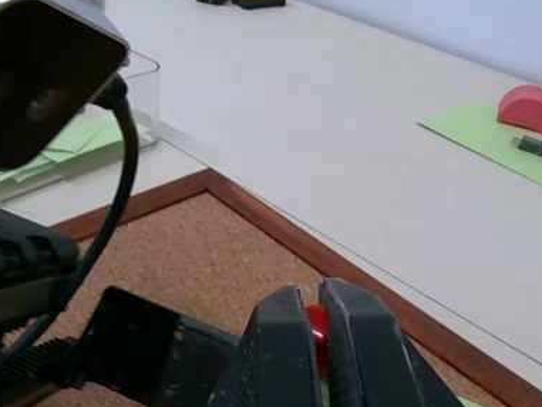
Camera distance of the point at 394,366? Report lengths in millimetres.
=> 70mm.
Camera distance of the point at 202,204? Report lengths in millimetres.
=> 323mm.
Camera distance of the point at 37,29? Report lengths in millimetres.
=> 93mm.
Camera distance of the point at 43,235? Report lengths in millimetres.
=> 121mm.
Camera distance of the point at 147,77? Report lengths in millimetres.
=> 366mm.
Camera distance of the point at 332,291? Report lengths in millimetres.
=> 94mm.
